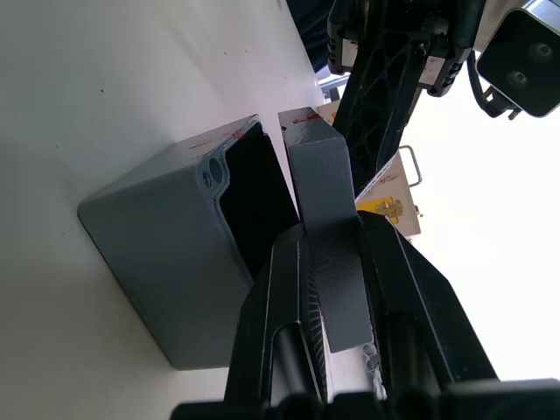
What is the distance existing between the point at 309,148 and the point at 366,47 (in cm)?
8.0

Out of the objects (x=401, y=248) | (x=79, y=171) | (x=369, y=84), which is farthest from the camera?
(x=369, y=84)

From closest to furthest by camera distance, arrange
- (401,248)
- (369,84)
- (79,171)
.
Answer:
(401,248)
(79,171)
(369,84)

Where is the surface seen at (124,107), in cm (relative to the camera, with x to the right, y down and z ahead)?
(-5.7, -3.7, 12.3)

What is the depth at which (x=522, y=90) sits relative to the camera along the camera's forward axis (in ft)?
0.469

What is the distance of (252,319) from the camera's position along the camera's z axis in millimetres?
65

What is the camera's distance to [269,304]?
0.067 metres

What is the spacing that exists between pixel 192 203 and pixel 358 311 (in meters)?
0.058

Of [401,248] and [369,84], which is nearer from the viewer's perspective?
[401,248]

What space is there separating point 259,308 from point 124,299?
0.058 meters

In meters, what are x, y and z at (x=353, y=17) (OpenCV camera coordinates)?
(0.030, -0.079, 0.141)

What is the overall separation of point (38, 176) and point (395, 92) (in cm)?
11.8

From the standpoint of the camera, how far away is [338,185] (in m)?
0.087

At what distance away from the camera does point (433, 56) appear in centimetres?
13.7

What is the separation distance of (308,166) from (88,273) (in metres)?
0.067

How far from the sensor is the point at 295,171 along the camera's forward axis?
0.280 ft

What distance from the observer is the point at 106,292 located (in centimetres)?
9.8

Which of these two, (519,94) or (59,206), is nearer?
(59,206)

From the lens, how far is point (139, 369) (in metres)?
0.104

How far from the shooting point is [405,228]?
586 mm

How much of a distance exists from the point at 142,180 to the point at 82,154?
0.076 ft

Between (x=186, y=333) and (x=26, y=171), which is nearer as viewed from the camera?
(x=26, y=171)

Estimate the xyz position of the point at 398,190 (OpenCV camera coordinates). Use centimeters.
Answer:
(20.5, -3.2, 59.6)
